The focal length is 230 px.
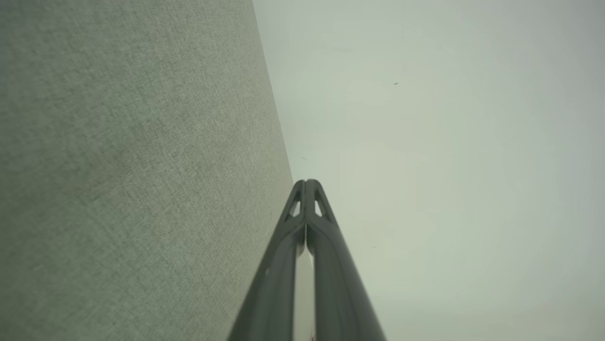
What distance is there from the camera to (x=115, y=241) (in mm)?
132

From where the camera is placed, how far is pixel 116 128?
0.137 meters

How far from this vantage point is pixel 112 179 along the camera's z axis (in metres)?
0.135

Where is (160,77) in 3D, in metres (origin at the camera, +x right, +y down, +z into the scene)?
(-0.111, -0.080, 0.174)

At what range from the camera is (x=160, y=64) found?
0.570ft

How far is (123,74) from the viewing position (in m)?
0.142

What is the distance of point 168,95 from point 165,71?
0.019 meters

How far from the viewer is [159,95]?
172mm

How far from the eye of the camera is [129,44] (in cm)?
14.5

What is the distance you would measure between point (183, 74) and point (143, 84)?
4.2cm

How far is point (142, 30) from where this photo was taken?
0.155m

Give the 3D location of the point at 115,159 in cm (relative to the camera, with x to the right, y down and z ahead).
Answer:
(-11.6, -1.3, 13.7)

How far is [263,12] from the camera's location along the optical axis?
46.9 centimetres

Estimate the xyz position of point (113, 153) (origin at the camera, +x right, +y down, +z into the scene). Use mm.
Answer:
(-116, -17, 136)
